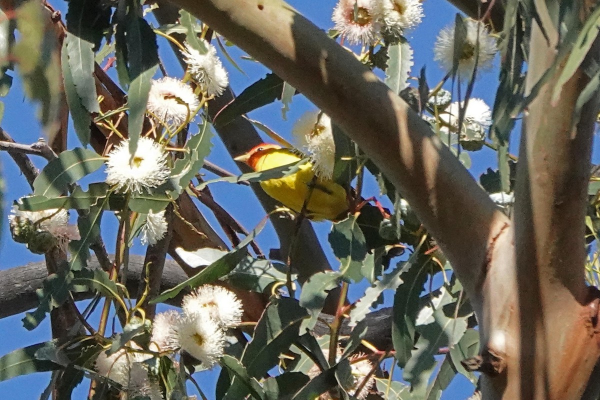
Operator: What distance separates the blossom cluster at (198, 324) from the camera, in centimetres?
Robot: 102.1cm.
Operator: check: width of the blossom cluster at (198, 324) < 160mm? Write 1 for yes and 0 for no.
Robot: 1
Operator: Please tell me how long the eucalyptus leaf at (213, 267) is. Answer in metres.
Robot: 0.139m.
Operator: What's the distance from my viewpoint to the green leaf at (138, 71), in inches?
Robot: 37.5in.
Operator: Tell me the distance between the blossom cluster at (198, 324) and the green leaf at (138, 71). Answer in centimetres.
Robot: 24.7cm.
